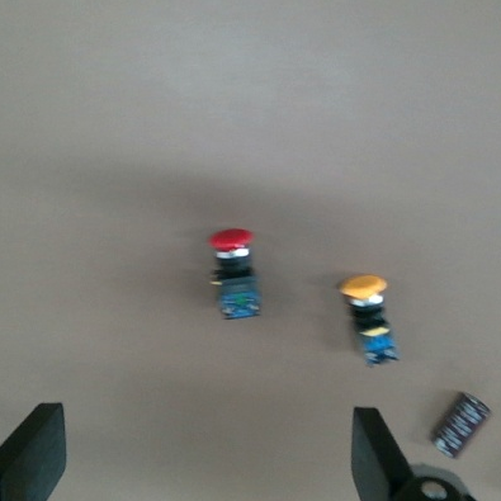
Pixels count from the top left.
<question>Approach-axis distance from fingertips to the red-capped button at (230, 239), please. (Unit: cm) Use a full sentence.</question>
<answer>Along the tool axis, the red-capped button at (230, 239) sits beyond the tool tip by 27.9 cm.</answer>
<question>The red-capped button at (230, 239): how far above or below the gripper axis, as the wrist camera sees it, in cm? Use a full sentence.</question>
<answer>According to the wrist camera, the red-capped button at (230, 239) sits relative to the claw's center line at 2.9 cm up.</answer>
